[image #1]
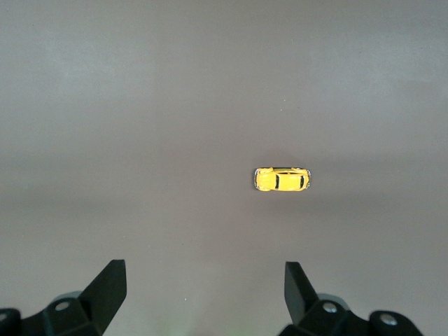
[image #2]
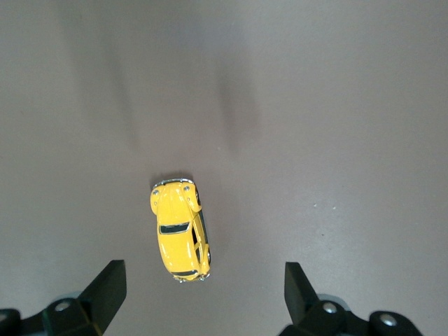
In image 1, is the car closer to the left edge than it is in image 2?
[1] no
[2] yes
1
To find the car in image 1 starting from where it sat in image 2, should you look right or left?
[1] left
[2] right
2
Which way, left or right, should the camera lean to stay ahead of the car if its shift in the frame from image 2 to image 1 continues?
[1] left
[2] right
2
